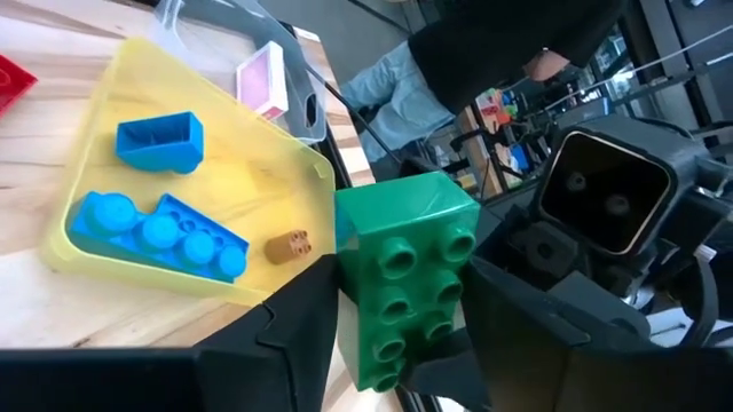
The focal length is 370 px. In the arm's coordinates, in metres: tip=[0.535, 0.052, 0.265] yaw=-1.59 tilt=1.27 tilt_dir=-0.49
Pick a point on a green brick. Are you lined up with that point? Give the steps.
Green brick: at (408, 218)
Going straight down, the gripper lands at: (28, 390)
Error right in the picture ≈ -0.025 m, after correcting for the viewing angle (in raw pixels, the point is right of the landing spot)
Error up in the picture ≈ -0.001 m
Picture right, in the arm's axes = (cos(yaw), sin(yaw)) = (cos(-1.59), sin(-1.59)) = (-0.019, -1.000)
Picture up, in the arm's axes = (-sin(yaw), cos(yaw)) = (1.000, -0.019)
Move = error right · picture right + error up · picture up = -0.025 · (-0.019, -1.000) + (-0.001) · (1.000, -0.019) = (-0.001, 0.025) m
New position = tip + move = (0.535, 0.052) + (-0.001, 0.025) = (0.534, 0.077) m
Distance to move = √((-0.001)² + 0.025²) = 0.025 m
Lined up (within 0.02 m)? 0.025 ≥ 0.02, so no
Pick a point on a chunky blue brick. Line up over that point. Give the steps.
Chunky blue brick: at (158, 141)
Going straight down, the gripper lands at: (28, 390)
Error right in the picture ≈ -0.013 m, after correcting for the viewing angle (in raw pixels, the point is right of the landing spot)
Error up in the picture ≈ 0.190 m
Picture right, in the arm's axes = (cos(yaw), sin(yaw)) = (cos(-1.59), sin(-1.59)) = (-0.019, -1.000)
Picture up, in the arm's axes = (-sin(yaw), cos(yaw)) = (1.000, -0.019)
Move = error right · picture right + error up · picture up = -0.013 · (-0.019, -1.000) + 0.190 · (1.000, -0.019) = (0.190, 0.009) m
New position = tip + move = (0.535, 0.052) + (0.190, 0.009) = (0.725, 0.061) m
Distance to move = √(0.190² + 0.009²) = 0.190 m
Already lined up (within 0.02 m)? 0.190 ≥ 0.02, so no
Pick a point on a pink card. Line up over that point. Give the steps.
Pink card: at (260, 72)
Going straight down, the gripper lands at: (28, 390)
Error right in the picture ≈ 0.042 m
Error up in the picture ≈ 0.344 m
Picture right, in the arm's axes = (cos(yaw), sin(yaw)) = (cos(-1.59), sin(-1.59)) = (-0.019, -1.000)
Picture up, in the arm's axes = (-sin(yaw), cos(yaw)) = (1.000, -0.019)
Move = error right · picture right + error up · picture up = 0.042 · (-0.019, -1.000) + 0.344 · (1.000, -0.019) = (0.343, -0.049) m
New position = tip + move = (0.535, 0.052) + (0.343, -0.049) = (0.878, 0.003) m
Distance to move = √(0.343² + (-0.049)²) = 0.346 m
Already lined up (within 0.02 m)? 0.346 ≥ 0.02, so no
